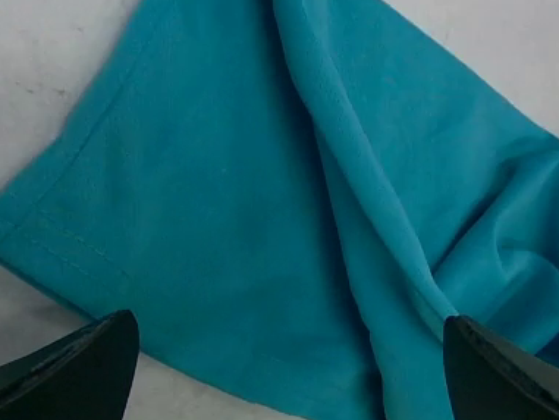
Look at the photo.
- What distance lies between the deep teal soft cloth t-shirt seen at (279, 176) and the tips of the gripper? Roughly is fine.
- Close to 7 cm.
